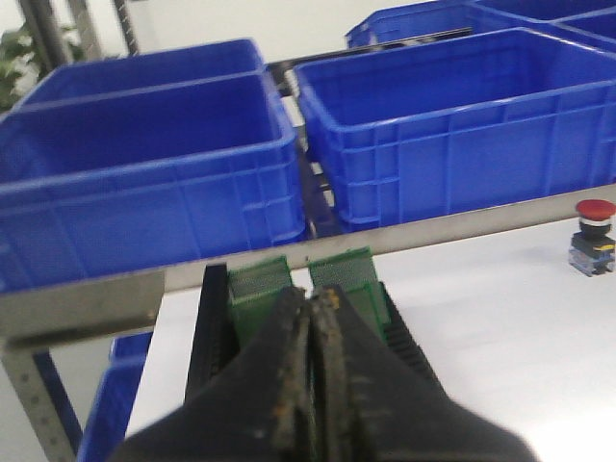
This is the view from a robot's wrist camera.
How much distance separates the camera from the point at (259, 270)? Around 0.451 m.
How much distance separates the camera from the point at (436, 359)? Around 0.433 m.
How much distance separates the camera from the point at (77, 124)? Around 0.779 m.
